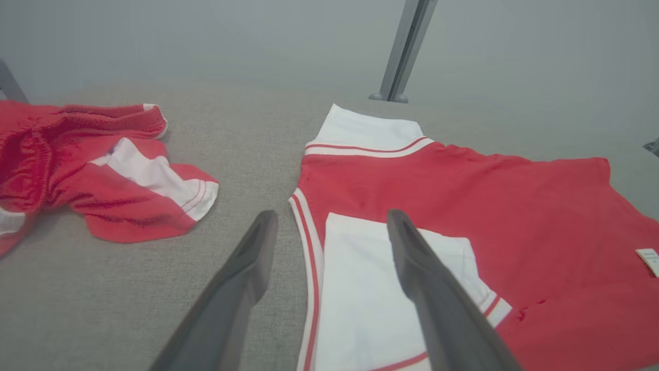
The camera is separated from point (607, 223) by 27.9 centimeters.
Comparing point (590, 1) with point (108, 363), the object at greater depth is point (590, 1).
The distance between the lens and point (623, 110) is 78.3 centimeters.
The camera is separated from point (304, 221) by 23.0 centimeters.
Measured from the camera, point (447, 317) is 6.4 centimeters away.
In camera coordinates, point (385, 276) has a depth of 20.1 centimeters.
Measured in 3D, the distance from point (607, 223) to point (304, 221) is 32.8 centimeters.
